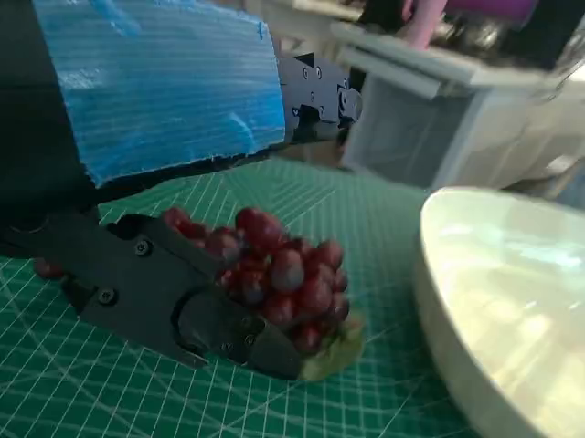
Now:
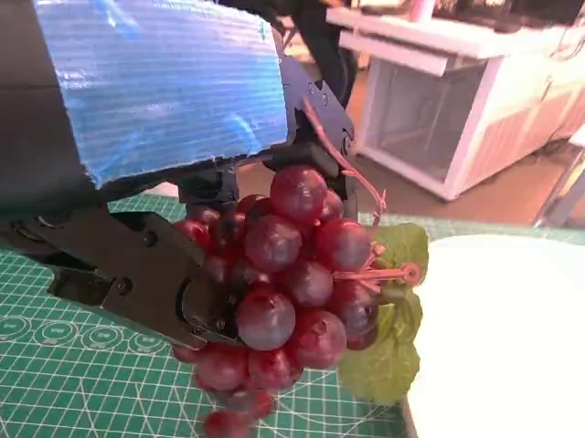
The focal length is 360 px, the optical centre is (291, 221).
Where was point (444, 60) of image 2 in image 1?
[437, 84]
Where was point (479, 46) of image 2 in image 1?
[470, 74]
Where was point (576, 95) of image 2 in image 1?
[549, 139]
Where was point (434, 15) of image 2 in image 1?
[431, 43]
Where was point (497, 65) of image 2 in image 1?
[484, 97]
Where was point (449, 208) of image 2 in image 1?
hidden
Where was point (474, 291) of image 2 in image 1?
[481, 246]
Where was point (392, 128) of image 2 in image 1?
[379, 146]
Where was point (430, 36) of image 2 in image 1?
[426, 60]
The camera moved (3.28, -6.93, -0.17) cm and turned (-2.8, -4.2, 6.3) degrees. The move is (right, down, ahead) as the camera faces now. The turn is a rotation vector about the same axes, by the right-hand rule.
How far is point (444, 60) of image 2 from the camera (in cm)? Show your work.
Same point in image 1: (437, 84)
Lens distortion: small
Without the rotation = (437, 84) rotated by (2.8, 4.2, -6.3) degrees = (454, 41)
Parallax in y = 41 - 60 = -19 px
Pixels from centre = 41 - 221 = -180 px
Depth = (focal length × move down - pixels from centre × move ahead) / parallax = (360 × (-6.93) - (-180) × (-0.17)) / (-19) = (-2494.8 - 30.6) / (-19) = -2525.4 / (-19) = 132.9 cm
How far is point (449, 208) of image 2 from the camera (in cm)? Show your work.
Same point in image 1: hidden, so can't triangulate
Depth ≈ 164.8 cm
